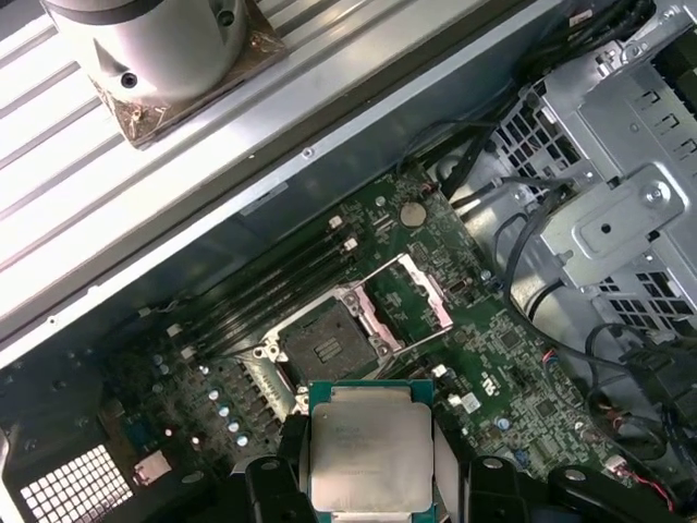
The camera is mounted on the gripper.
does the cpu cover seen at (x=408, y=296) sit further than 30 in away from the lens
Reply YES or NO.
NO.
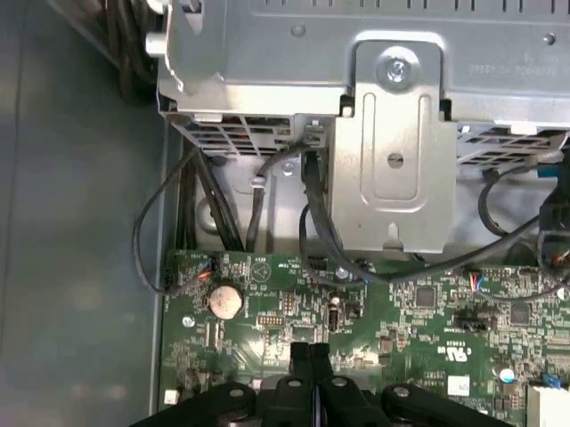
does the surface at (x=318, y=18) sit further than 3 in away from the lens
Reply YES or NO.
YES.
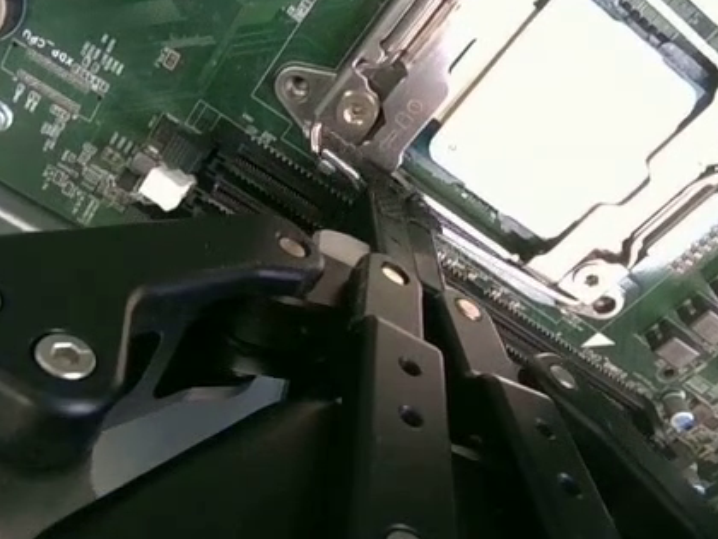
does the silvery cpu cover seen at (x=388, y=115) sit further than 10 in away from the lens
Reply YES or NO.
NO.
